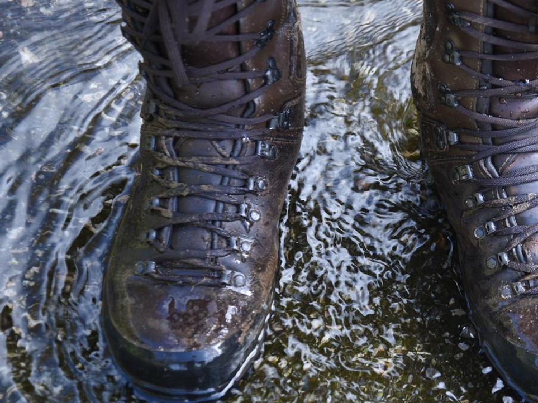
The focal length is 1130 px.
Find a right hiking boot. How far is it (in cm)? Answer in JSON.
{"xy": [198, 144], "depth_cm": 78.5}
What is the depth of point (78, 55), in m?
0.965
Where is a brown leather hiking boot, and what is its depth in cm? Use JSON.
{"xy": [523, 149], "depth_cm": 78.9}
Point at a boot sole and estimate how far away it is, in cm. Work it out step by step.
Position in the image: (174, 359)
Edge pixels: (122, 373), (257, 359)
Apparent span = √((257 − 122)² + (373 − 359)²) = 136 px
Real span ≈ 9.0 cm
Depth = focal length × real span ÷ apparent span = 1130 × 9.0 ÷ 136 = 74.8 cm
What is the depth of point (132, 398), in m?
0.764
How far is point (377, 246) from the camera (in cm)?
85.4
